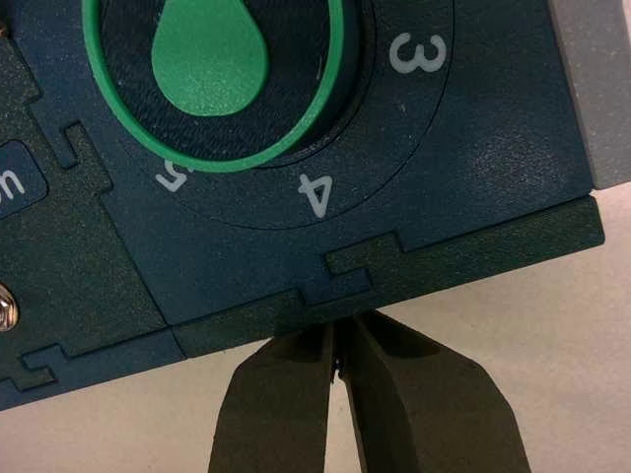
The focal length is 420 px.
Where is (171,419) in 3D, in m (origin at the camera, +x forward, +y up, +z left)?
(0.242, -0.106, 0.084)

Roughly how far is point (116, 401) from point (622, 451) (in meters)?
0.26

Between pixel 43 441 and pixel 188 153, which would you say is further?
pixel 43 441

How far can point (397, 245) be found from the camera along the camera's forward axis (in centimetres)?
9.3

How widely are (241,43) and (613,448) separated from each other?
0.23m

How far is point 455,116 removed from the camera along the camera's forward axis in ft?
0.27

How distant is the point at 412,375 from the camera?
81mm

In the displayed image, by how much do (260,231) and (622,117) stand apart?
0.246 feet

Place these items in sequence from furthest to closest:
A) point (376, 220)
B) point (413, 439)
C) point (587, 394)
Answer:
point (587, 394)
point (376, 220)
point (413, 439)

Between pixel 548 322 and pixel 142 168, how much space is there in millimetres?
171

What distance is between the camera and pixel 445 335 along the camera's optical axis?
0.629 feet

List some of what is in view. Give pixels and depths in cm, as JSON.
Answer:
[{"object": "green dial", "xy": [215, 69], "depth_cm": 6.9}]

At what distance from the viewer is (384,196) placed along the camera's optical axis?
0.09 m

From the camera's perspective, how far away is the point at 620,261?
0.17 meters

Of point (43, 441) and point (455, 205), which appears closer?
point (455, 205)

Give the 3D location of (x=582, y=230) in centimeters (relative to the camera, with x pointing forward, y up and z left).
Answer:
(8.3, 0.1, -5.3)

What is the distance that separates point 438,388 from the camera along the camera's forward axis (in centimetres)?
7.6

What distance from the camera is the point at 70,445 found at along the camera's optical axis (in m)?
0.27
